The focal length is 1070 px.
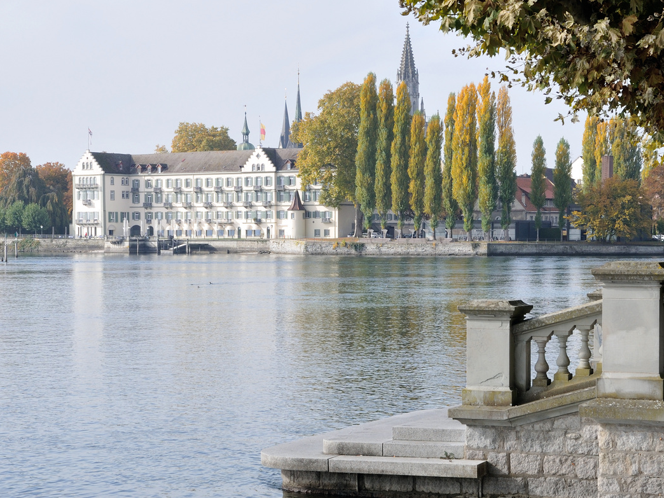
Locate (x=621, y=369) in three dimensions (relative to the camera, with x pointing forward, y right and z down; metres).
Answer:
(9.54, 2.60, 1.09)

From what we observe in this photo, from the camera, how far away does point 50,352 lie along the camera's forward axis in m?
31.1

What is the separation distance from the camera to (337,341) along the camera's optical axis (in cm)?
3193

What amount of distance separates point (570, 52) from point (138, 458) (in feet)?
28.8

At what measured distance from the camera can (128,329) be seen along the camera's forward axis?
3758 cm

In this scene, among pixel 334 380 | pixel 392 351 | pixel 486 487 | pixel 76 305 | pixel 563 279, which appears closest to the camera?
pixel 486 487

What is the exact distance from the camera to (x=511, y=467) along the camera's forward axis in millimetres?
11032

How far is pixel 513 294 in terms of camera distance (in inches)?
2074

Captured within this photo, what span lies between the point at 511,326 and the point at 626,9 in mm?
3489

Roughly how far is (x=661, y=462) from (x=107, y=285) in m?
61.8

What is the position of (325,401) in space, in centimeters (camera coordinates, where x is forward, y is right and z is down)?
(2056, -11, 292)

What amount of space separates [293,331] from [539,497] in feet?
81.8

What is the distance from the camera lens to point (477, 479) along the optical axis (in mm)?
11220

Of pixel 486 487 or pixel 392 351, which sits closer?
pixel 486 487

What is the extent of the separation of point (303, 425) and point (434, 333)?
15.6 m

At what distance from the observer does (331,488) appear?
1231cm

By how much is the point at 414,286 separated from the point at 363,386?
38507 millimetres

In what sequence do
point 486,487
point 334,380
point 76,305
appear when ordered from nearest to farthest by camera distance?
point 486,487 < point 334,380 < point 76,305

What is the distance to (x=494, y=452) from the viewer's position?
11.1 metres

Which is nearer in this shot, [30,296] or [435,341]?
[435,341]

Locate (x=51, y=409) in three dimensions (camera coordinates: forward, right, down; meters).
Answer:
(20.54, -5.28, 3.03)

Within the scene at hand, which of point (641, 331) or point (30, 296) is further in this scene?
point (30, 296)

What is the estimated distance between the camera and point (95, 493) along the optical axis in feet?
44.7
